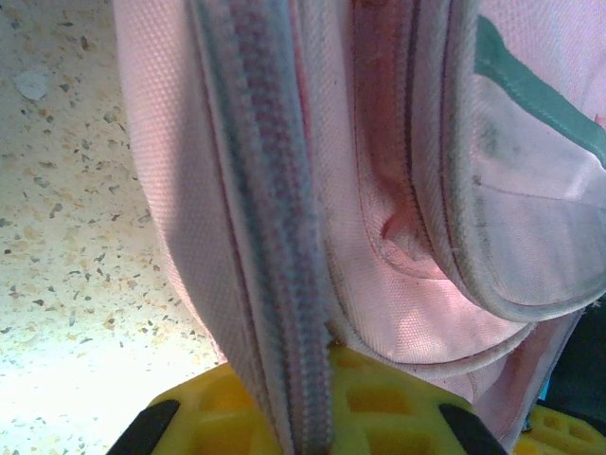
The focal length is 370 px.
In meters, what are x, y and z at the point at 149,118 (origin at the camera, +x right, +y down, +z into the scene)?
(-0.027, -0.019, 0.065)

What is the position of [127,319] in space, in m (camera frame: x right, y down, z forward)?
(-0.064, 0.034, 0.133)

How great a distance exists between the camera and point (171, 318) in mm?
143

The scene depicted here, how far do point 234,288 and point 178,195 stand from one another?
0.063 ft

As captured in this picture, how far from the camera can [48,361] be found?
118mm

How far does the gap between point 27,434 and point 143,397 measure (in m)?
0.036

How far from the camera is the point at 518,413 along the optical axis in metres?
0.191

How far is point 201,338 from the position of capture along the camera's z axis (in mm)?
153

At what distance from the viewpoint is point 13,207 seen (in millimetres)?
106

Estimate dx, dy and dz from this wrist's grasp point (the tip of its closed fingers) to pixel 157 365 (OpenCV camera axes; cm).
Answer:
(-5.8, 2.0, 5.0)

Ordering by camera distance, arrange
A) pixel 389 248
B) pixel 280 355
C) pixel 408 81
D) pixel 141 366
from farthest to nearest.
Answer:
pixel 141 366 > pixel 389 248 > pixel 408 81 > pixel 280 355

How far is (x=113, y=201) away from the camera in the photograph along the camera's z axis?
0.123 metres

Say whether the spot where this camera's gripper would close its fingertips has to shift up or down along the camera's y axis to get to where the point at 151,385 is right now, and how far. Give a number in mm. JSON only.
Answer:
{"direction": "down", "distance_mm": 27}

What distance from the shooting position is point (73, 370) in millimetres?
123

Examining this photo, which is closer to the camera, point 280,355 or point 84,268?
point 280,355

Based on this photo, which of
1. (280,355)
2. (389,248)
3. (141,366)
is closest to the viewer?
(280,355)

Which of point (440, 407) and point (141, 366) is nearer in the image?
point (440, 407)

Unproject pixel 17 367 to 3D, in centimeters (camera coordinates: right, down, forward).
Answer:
(-8.8, 4.3, 11.3)

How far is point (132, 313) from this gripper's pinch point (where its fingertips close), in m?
0.075

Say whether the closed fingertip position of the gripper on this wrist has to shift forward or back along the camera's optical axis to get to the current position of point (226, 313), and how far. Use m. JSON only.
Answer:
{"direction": "back", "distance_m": 0.029}

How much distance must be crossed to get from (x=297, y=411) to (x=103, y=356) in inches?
3.89

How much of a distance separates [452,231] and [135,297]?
0.110m

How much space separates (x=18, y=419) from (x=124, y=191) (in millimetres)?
79

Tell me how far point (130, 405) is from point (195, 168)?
118 mm

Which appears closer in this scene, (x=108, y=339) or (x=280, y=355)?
(x=280, y=355)

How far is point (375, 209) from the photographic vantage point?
11.1 centimetres

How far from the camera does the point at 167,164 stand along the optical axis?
65 millimetres
